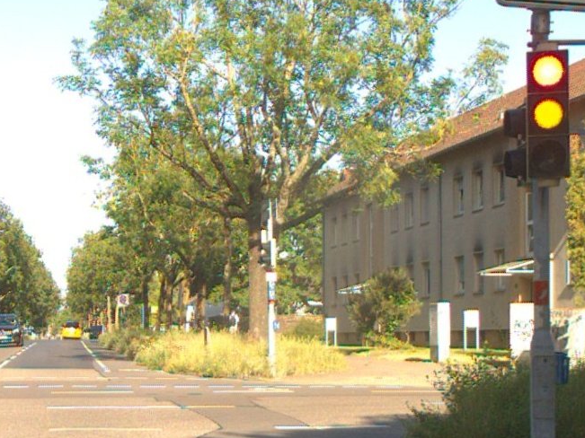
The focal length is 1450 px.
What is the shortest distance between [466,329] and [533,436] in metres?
33.5

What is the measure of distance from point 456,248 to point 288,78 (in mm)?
15966

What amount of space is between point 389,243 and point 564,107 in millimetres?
18477

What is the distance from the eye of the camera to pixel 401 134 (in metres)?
39.2

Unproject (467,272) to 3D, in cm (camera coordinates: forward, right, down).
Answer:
(5356, 625, 186)

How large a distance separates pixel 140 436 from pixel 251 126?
22916mm

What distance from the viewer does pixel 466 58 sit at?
3811 cm

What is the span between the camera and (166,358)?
38496 millimetres

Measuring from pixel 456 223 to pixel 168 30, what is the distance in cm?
2052

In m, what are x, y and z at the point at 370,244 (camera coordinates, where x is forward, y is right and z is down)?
(65.51, 3.43, 1.09)

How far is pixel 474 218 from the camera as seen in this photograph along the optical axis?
52789 mm

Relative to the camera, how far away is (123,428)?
18566 mm

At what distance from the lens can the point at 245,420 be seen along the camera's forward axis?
1971cm

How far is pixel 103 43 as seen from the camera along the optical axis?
38320 mm

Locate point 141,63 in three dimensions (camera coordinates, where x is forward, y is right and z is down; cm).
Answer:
(3906, -406, -399)

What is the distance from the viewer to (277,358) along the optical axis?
33049mm

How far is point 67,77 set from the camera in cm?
3865
